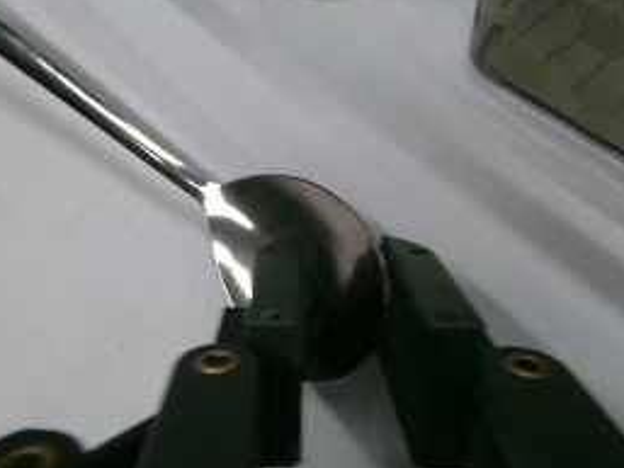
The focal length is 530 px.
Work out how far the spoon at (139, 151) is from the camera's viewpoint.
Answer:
around 139 millimeters
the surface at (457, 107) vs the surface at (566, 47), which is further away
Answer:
the surface at (457, 107)
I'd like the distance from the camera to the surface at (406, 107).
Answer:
around 135 millimeters
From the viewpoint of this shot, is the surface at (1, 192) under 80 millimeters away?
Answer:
nope
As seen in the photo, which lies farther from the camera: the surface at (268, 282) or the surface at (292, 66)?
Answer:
the surface at (292, 66)
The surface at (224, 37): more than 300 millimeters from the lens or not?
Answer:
nope
